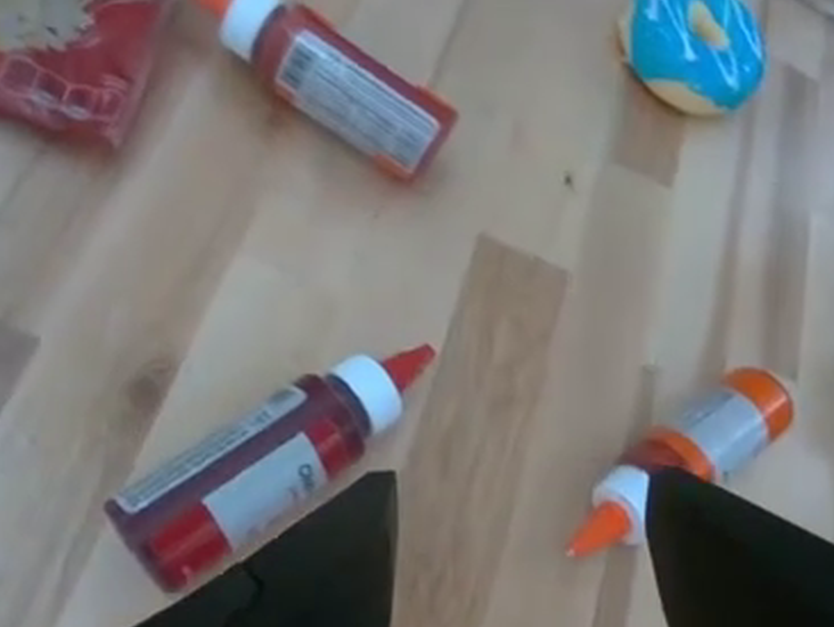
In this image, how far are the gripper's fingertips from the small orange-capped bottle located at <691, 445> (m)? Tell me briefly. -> About 0.197 meters.
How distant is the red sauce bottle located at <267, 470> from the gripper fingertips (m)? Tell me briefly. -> Around 0.137 meters, I'd say.
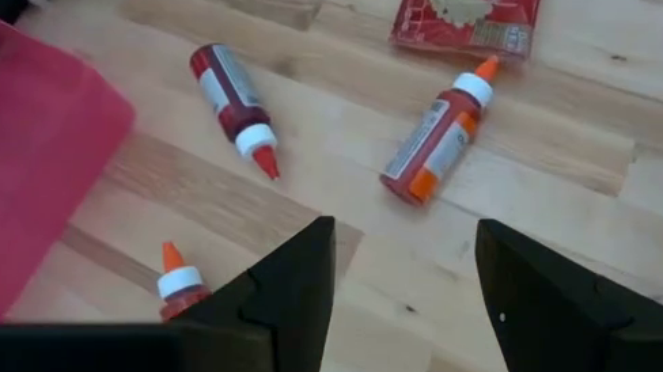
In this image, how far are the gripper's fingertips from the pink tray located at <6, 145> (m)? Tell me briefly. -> About 0.426 meters.
